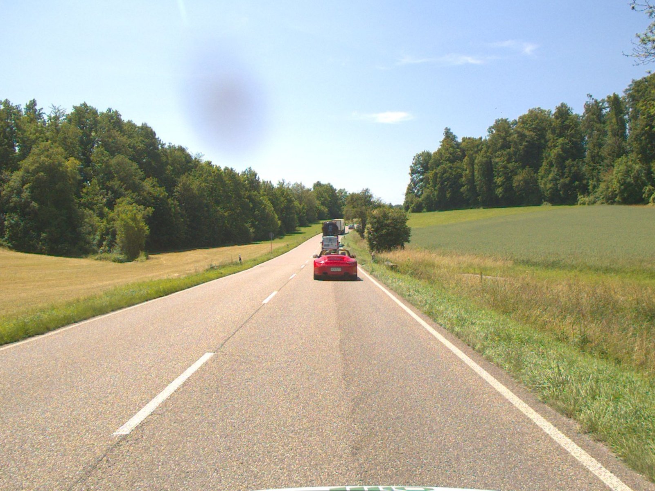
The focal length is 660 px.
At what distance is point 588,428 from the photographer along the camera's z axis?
18.4ft

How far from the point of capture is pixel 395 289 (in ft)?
72.8

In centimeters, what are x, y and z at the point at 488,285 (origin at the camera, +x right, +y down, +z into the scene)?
(675, 160, 2746)

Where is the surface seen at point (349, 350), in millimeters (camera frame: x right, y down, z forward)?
(328, 1478, 9799)

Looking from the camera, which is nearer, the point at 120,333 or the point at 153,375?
the point at 153,375

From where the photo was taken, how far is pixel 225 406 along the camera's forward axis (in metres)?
6.36

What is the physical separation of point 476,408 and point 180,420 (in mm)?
2766

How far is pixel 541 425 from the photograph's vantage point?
5.66 m

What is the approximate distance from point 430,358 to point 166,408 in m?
3.95

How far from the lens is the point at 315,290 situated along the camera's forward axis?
73.0 ft

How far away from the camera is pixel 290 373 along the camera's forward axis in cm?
809

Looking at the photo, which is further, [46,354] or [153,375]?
[46,354]

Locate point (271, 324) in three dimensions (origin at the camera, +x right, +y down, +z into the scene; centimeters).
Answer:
(-109, 148, 1298)

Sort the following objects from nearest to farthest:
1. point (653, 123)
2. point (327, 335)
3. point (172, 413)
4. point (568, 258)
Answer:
point (172, 413)
point (327, 335)
point (653, 123)
point (568, 258)

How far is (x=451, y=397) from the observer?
6.72m

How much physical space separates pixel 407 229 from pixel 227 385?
70.1 m

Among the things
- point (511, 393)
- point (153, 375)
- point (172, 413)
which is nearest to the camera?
point (172, 413)

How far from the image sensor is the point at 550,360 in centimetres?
816

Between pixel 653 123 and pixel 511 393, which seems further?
pixel 653 123

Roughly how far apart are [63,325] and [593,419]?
11.3 m

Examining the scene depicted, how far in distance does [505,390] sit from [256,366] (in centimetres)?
319

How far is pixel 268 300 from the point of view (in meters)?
18.6

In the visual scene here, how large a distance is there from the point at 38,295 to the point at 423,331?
21.2 metres
